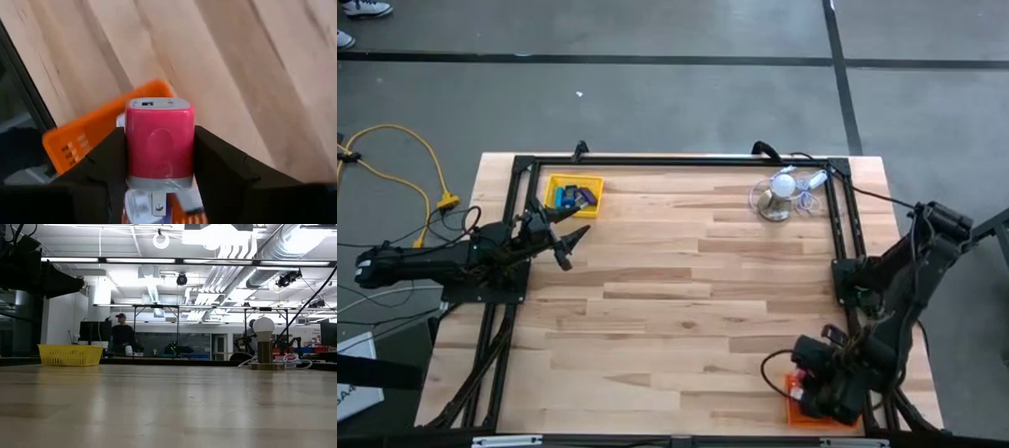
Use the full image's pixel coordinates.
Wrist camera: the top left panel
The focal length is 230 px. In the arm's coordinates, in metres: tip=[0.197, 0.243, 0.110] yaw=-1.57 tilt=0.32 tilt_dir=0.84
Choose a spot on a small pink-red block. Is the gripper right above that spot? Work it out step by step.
Small pink-red block: pixel (158, 137)
Spot straight below the gripper: (163, 135)
Gap right in the picture ≈ 0.001 m
Gap up in the picture ≈ 0.006 m
Picture right, in the arm's axes = (cos(yaw), sin(yaw)) = (cos(-1.57), sin(-1.57)) = (0.001, -1.000)
Picture up, in the arm's axes = (-sin(yaw), cos(yaw)) = (1.000, 0.001)
Move = gap right · picture right + gap up · picture up = 0.001 · (0.001, -1.000) + 0.006 · (1.000, 0.001) = (0.006, -0.001) m
New position = tip + move = (0.197, 0.243) + (0.006, -0.001) = (0.203, 0.242) m
Distance to move = √(0.006² + (-0.001)²) = 0.006 m
Lined up (within 0.02 m)? 0.006 < 0.02, so yes
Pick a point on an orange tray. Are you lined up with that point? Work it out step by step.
Orange tray: pixel (94, 133)
Spot straight below the gripper: (163, 135)
Gap right in the picture ≈ -0.089 m
Gap up in the picture ≈ -0.039 m
Picture right, in the arm's axes = (cos(yaw), sin(yaw)) = (cos(-1.57), sin(-1.57)) = (0.001, -1.000)
Picture up, in the arm's axes = (-sin(yaw), cos(yaw)) = (1.000, 0.001)
Move = gap right · picture right + gap up · picture up = -0.089 · (0.001, -1.000) + (-0.039) · (1.000, 0.001) = (-0.039, 0.089) m
New position = tip + move = (0.197, 0.243) + (-0.039, 0.089) = (0.158, 0.332) m
Distance to move = √((-0.039)² + 0.089²) = 0.097 m
Lined up (within 0.02 m)? 0.097 ≥ 0.02, so no
